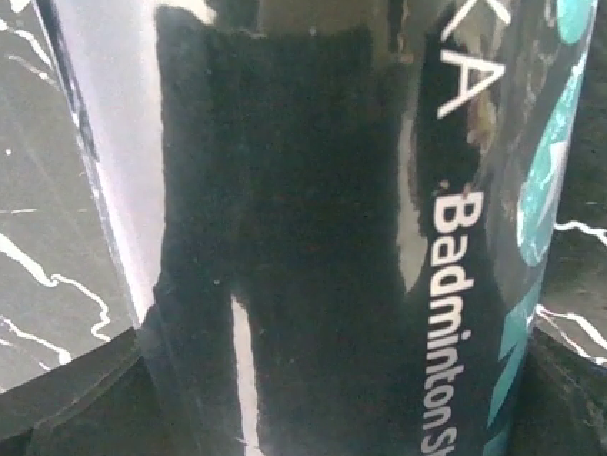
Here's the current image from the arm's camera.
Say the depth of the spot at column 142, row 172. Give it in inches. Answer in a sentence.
The spot at column 142, row 172 sits about 2.7 inches away.

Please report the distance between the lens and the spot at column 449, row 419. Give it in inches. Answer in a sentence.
Its depth is about 3.4 inches.

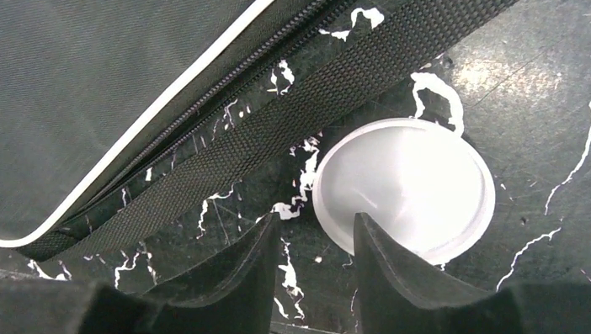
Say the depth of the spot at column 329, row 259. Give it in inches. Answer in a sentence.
The spot at column 329, row 259 sits about 6.6 inches away.

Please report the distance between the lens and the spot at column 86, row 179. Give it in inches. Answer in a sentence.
Its depth is about 5.9 inches.

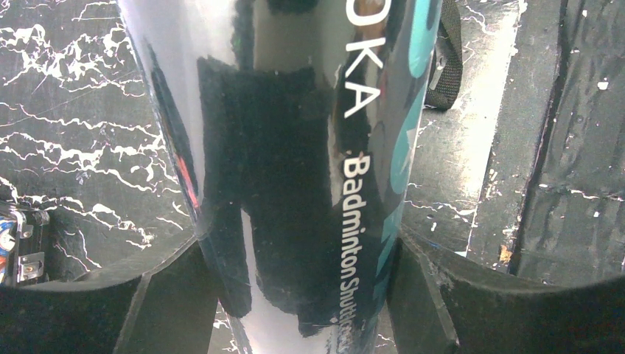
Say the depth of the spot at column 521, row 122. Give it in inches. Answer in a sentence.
The spot at column 521, row 122 sits about 9.3 inches away.

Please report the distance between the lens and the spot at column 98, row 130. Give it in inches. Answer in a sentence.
Its depth is about 13.8 inches.

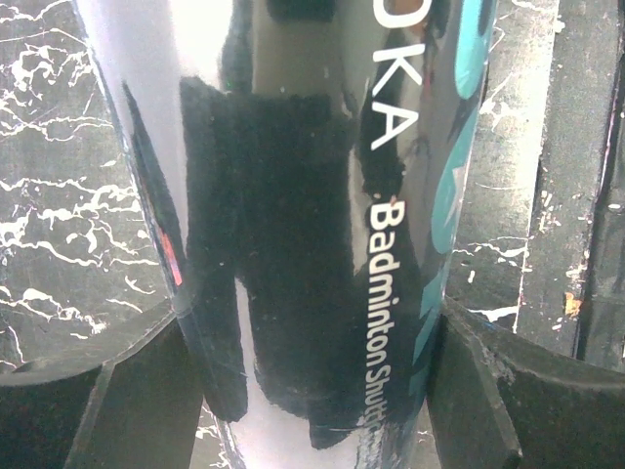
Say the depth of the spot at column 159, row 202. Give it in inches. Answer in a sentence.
The spot at column 159, row 202 sits about 2.7 inches away.

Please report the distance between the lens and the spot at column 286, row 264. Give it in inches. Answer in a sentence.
Its depth is about 2.6 inches.

